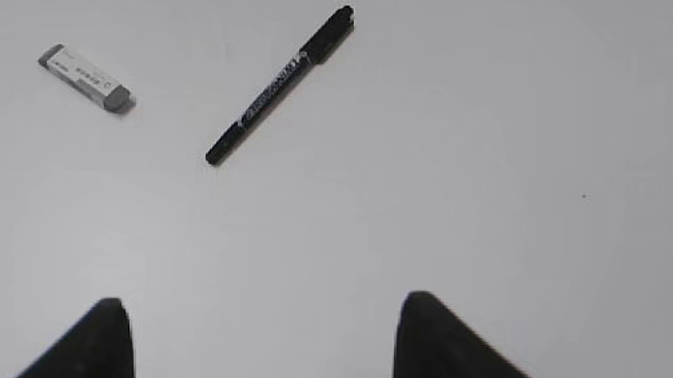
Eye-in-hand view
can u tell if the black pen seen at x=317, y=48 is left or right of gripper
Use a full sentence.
Relative to the end effector, the black pen seen at x=317, y=48 falls on the right.
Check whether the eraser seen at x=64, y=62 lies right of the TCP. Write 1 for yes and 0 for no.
0
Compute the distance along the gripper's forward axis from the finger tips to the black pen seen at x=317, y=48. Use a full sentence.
Depth-wise, along the approach, the black pen seen at x=317, y=48 lies in front of the fingers by 300 millimetres.
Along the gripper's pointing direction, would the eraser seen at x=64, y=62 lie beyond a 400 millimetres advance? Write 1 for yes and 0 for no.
0
